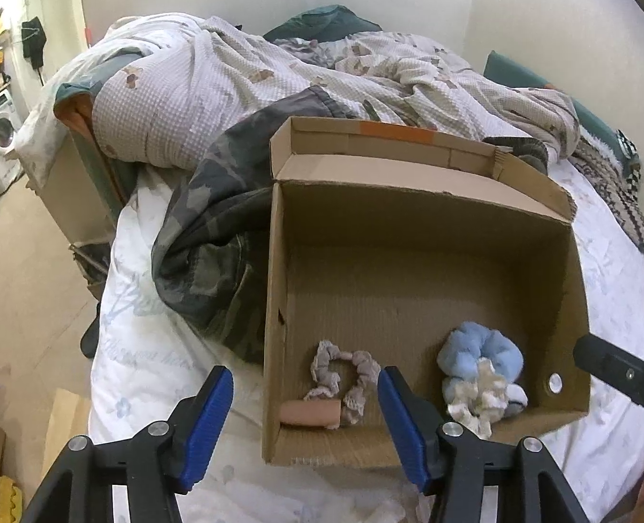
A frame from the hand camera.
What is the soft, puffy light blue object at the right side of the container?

It looks like a fabric scrunchie.

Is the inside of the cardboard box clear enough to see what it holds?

Yes, the light is even and the items inside are easy to see.

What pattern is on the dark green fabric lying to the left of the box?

A camouflage pattern.

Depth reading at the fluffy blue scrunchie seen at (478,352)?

about 9.2 in

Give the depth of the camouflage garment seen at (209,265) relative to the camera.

about 10.4 in

